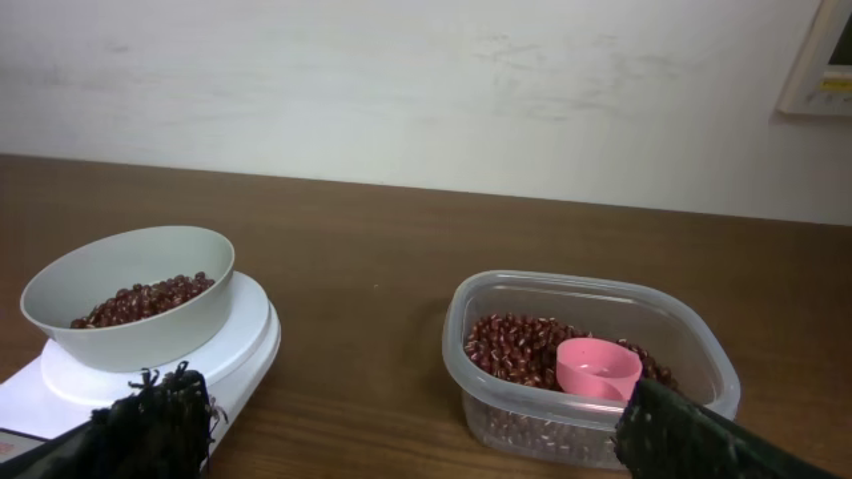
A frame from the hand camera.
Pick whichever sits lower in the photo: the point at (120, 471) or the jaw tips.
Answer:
The point at (120, 471) is lower in the photo.
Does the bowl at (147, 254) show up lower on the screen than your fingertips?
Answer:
No.
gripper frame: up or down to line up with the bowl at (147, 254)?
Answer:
In the gripper frame, pointing straight at the bowl at (147, 254) requires the gripper to move down.
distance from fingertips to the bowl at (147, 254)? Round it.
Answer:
Distance from the claw tips to the bowl at (147, 254) is estimated at 32 cm.
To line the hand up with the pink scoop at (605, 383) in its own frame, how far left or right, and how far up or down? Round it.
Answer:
Aligning the claw with the pink scoop at (605, 383) in the end effector's frame takes 10 cm to the right and 9 cm down.
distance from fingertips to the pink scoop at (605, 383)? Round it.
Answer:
Distance from the claw tips to the pink scoop at (605, 383) is estimated at 17 cm.
